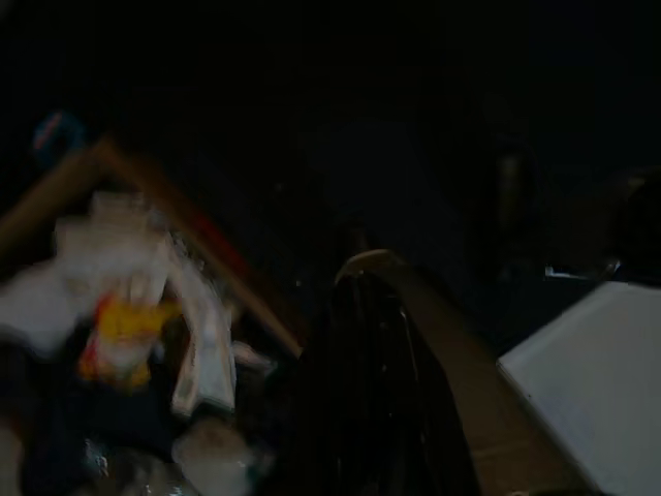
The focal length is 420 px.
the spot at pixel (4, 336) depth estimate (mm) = 355
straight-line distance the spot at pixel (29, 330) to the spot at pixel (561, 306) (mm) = 708
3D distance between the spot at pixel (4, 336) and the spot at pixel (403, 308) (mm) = 400
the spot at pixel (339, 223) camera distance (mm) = 641
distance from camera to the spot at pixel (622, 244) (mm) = 339
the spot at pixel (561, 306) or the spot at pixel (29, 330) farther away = spot at pixel (561, 306)
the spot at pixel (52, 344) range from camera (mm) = 362
